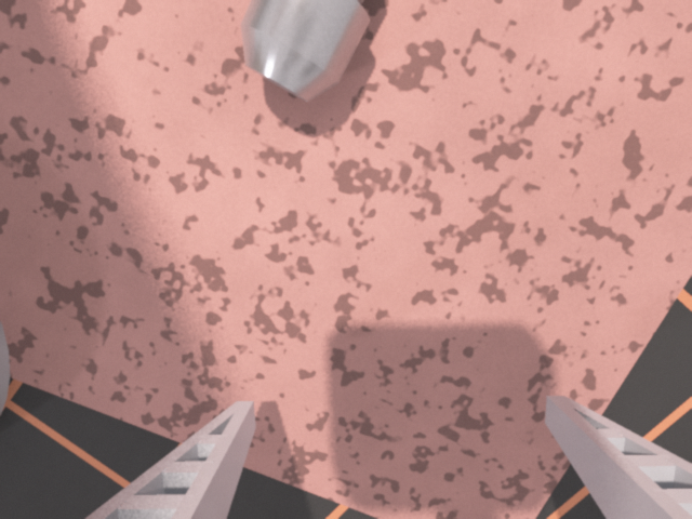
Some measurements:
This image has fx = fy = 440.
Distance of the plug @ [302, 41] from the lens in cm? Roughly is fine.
Maybe 9 cm.
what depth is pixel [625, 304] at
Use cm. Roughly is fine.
It's 12 cm away.
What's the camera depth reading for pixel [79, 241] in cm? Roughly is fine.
Depth: 13 cm.
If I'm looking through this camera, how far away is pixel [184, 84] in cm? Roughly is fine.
About 12 cm.
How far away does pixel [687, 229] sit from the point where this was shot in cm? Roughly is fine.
Roughly 12 cm.
